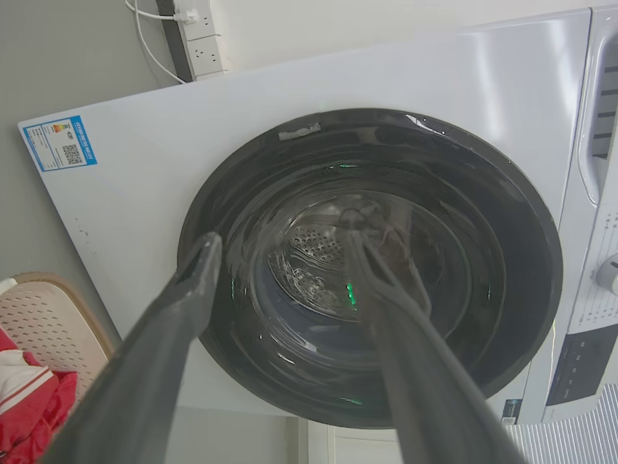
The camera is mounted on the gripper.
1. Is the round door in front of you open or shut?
Shut
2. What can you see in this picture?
My gripper is in front of a white front-loading washing machine with a dark round door, with a basket holding red and white fabric off to the left.
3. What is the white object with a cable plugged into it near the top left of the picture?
A power strip
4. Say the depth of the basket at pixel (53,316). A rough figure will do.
38 centimetres.
